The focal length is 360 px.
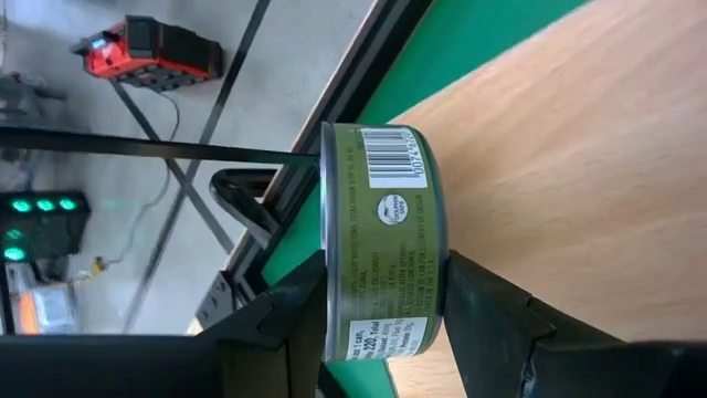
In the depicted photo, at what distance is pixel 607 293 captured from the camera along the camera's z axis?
0.429ft

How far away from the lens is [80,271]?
302.9 centimetres

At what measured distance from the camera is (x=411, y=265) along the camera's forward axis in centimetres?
9.5

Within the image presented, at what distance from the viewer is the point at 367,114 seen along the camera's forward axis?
242 millimetres

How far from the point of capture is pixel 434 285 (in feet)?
0.318

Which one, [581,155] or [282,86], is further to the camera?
[282,86]

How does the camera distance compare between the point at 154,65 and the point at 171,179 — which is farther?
the point at 171,179

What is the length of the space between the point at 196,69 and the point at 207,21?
37.6 centimetres

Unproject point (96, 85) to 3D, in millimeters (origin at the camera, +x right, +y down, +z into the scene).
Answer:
(-1906, -851, 2594)

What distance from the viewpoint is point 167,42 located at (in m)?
1.464

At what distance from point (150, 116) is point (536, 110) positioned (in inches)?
96.60

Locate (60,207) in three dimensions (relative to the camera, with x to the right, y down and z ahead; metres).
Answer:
(-2.311, 0.043, 2.758)

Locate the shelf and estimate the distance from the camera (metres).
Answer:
(574, 166), 0.135 metres

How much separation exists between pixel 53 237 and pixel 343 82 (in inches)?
141.23

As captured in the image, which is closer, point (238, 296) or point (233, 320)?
point (233, 320)

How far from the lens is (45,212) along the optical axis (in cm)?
270.9

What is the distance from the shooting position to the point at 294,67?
4.785 ft

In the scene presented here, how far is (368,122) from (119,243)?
2923mm
